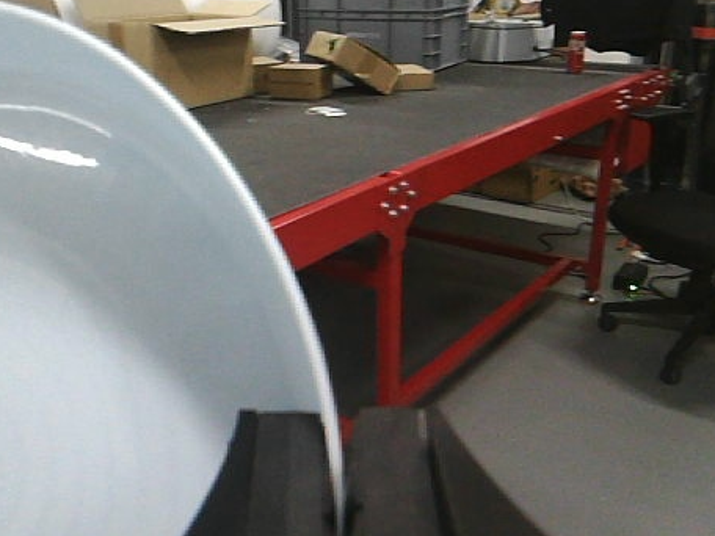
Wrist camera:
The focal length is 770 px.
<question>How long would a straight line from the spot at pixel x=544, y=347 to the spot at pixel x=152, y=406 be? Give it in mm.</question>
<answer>2440 millimetres</answer>
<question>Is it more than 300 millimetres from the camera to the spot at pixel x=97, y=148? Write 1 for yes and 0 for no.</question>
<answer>0</answer>
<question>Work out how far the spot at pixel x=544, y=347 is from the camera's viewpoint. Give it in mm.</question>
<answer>2501 millimetres</answer>
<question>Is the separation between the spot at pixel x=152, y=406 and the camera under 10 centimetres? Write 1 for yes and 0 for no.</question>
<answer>0</answer>
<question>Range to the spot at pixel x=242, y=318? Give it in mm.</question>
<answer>145 millimetres</answer>
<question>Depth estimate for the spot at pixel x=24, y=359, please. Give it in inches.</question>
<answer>6.4 inches</answer>
